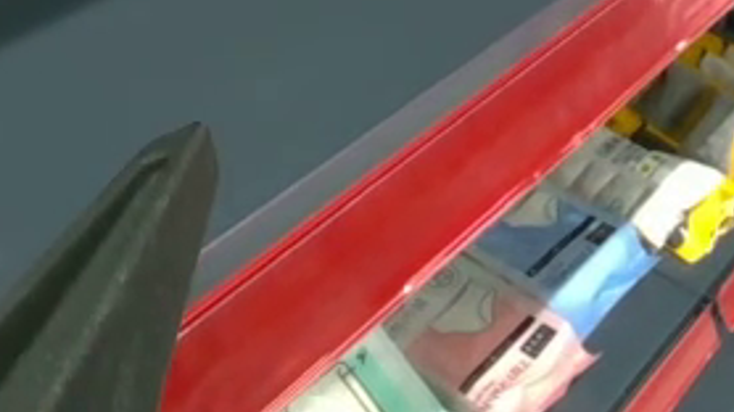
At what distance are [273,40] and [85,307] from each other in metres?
0.217

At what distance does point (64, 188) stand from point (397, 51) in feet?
0.357

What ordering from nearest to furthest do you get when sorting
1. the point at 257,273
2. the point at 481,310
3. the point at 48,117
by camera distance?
the point at 257,273 → the point at 48,117 → the point at 481,310

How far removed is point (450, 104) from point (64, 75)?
13.6 centimetres

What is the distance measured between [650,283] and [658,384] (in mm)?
92

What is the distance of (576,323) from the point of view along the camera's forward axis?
67.5 cm

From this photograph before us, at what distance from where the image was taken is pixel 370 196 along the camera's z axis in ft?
0.794

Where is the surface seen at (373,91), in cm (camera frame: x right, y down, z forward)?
(0.3, -3.5, 26.9)

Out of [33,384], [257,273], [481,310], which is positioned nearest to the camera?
[33,384]

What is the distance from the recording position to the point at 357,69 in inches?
10.98

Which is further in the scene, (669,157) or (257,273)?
(669,157)

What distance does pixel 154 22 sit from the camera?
32.3 cm

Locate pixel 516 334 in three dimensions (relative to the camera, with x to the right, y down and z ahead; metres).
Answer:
(0.118, 0.101, 0.665)

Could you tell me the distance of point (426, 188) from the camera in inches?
10.07

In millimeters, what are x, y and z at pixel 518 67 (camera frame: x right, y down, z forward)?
(49, -44, 272)

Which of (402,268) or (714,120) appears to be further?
(714,120)

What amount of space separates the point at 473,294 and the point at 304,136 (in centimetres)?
45.9

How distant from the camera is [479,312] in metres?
0.682

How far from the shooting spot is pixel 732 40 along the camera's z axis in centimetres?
85.4

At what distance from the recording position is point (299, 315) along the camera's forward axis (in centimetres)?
23.5

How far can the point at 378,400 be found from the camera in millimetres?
590

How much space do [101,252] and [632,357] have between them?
64.4 cm
